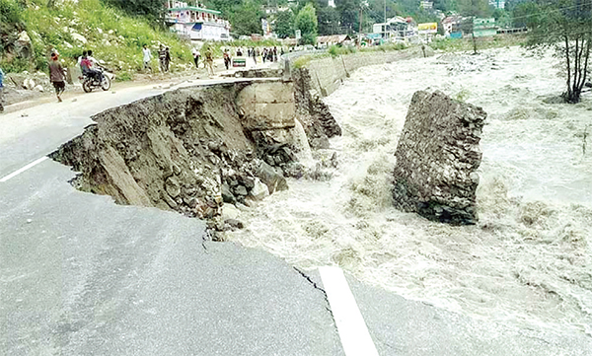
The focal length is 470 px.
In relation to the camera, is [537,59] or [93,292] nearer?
[93,292]

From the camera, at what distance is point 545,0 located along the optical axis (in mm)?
26719

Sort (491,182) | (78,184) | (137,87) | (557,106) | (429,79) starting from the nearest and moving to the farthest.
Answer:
(78,184) < (491,182) < (137,87) < (557,106) < (429,79)

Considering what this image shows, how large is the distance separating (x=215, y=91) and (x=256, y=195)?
4694mm

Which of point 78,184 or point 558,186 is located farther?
point 558,186

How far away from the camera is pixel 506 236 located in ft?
28.3

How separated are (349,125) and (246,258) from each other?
659 inches

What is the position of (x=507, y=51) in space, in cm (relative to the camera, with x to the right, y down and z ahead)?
(2633, -1571, 5844)

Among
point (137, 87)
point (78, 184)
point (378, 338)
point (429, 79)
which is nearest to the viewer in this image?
point (378, 338)

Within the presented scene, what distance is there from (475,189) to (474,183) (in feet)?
0.44

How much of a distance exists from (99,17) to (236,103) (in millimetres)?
16523

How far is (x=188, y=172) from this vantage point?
1091cm

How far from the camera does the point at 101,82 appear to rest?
1656 centimetres

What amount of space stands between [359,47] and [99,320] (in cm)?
5675

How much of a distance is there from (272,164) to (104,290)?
36.7 feet

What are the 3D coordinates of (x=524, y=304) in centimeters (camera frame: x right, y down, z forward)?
(285, 158, 586)

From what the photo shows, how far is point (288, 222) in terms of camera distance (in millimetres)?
9383

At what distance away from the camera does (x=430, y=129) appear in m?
10.3

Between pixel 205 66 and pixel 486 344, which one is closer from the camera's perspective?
pixel 486 344

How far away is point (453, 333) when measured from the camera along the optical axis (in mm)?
3309

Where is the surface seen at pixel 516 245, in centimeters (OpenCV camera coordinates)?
(388, 118, 827)

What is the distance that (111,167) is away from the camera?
8.12m

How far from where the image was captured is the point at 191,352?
9.82ft
